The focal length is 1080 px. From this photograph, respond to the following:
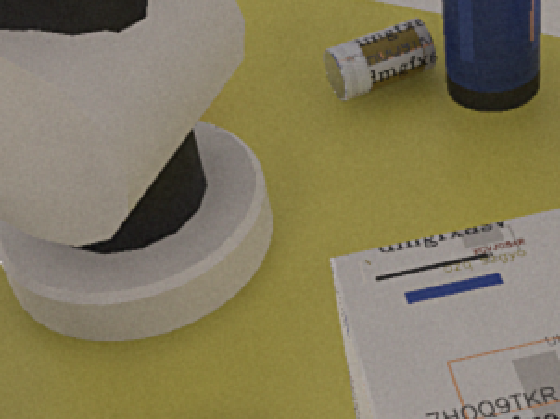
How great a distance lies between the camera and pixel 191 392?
0.51 metres

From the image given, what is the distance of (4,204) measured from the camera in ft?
1.67

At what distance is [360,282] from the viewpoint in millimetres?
249

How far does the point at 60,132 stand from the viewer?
0.46 meters

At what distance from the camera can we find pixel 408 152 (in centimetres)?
61.4

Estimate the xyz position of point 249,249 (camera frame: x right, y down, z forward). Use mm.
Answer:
(-15, 20, 545)

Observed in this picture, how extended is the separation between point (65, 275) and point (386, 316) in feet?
1.04

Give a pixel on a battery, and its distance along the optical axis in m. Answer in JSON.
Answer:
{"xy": [379, 58], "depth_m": 0.640}

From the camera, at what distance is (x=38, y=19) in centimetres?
44.8

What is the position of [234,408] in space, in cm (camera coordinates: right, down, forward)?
(-2.1, 9.2, 49.9)

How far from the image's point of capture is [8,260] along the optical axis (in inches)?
21.47

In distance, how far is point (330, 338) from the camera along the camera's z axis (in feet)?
1.71
